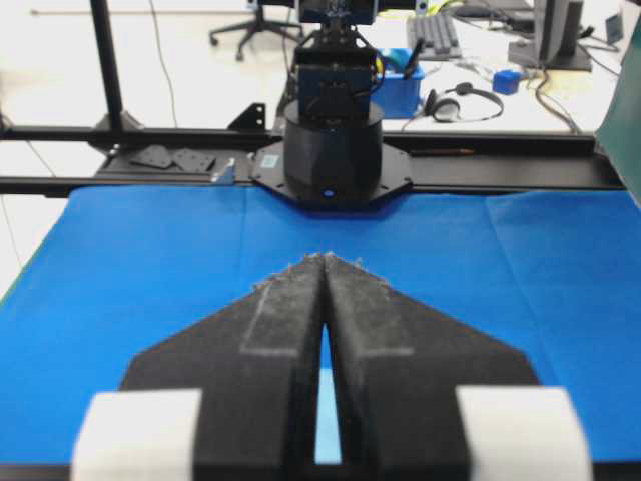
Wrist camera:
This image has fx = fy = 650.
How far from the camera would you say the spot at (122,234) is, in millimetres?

approximately 674 mm

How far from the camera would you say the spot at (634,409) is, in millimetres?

approximately 474 mm

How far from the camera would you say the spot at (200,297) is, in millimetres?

approximately 585 mm

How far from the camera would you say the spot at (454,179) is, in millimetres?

approximately 772 mm

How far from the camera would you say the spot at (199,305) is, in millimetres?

approximately 575 mm

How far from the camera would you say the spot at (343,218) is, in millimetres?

approximately 693 mm

